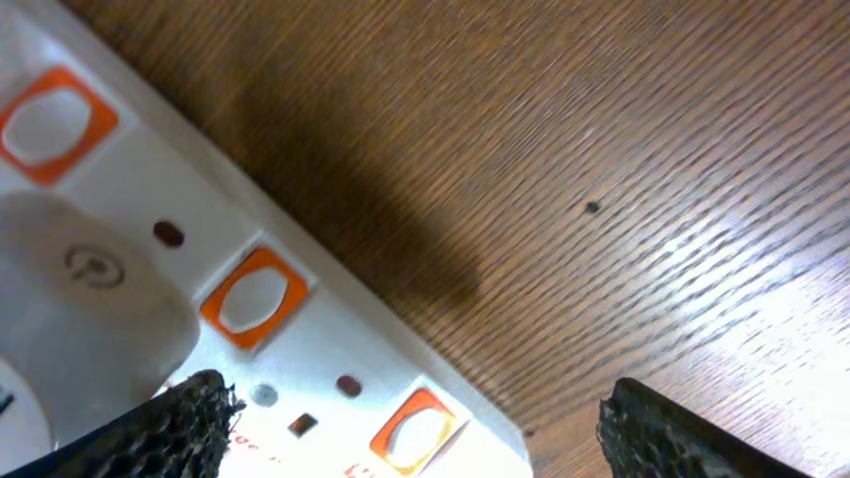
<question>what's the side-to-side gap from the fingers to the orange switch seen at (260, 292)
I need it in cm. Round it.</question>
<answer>4 centimeters to the left</answer>
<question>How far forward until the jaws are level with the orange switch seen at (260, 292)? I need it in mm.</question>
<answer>15 millimeters</answer>
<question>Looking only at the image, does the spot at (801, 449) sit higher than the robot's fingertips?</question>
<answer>no</answer>
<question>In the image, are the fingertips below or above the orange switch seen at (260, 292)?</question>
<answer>below</answer>
